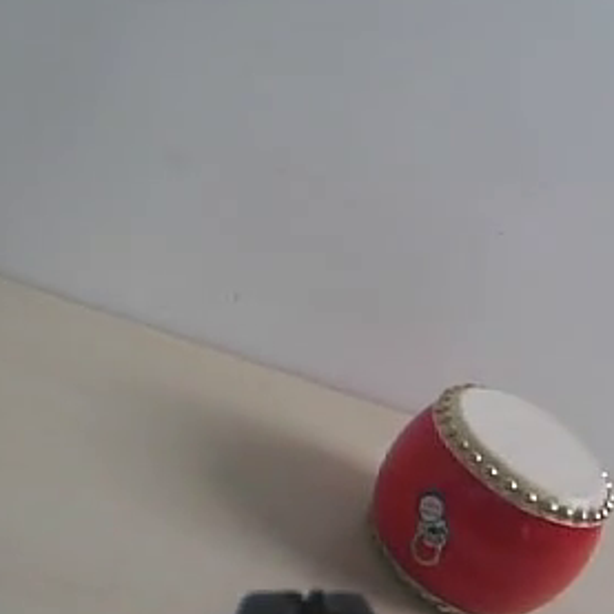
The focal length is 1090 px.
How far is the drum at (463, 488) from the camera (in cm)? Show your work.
Actual size ≈ 13.3 cm
Opposite edges: (400, 435), (574, 580)
Size in pixels = √((574 − 400)² + (580 − 435)²) = 226 px
Depth = focal length × actual size / size in pixels = 1090 × 13.3 / 226 = 64.1 cm
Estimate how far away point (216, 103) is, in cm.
68.3
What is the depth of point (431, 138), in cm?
71.2
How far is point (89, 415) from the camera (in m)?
0.661
